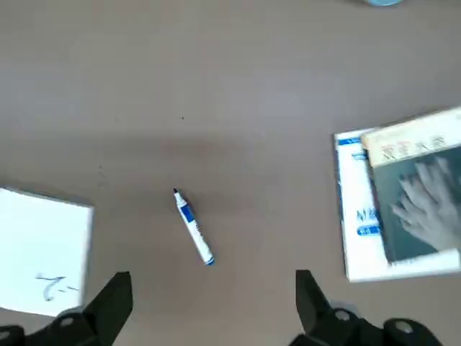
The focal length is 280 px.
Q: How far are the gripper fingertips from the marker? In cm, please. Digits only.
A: 29.0
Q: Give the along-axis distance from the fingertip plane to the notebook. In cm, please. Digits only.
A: 29.4
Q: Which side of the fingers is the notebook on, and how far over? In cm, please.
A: 31.2 left
